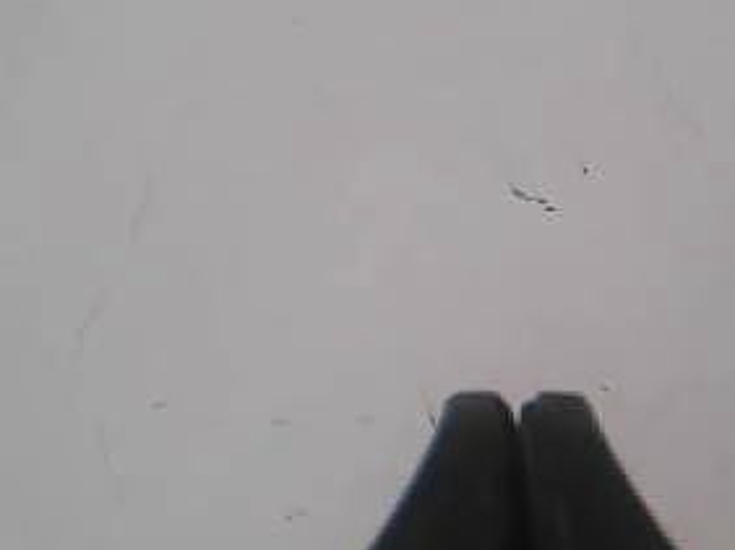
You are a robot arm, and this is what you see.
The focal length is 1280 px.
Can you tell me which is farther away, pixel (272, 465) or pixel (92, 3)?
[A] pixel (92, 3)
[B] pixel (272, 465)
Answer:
A
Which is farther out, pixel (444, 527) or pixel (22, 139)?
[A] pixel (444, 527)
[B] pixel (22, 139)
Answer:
B
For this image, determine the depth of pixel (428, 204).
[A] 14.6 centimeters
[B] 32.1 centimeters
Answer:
B
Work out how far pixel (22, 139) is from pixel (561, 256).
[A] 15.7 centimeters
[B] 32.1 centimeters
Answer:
A
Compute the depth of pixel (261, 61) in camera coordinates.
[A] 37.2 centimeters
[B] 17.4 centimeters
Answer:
A
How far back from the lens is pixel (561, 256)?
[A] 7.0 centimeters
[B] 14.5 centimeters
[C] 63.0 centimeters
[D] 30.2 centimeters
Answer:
D
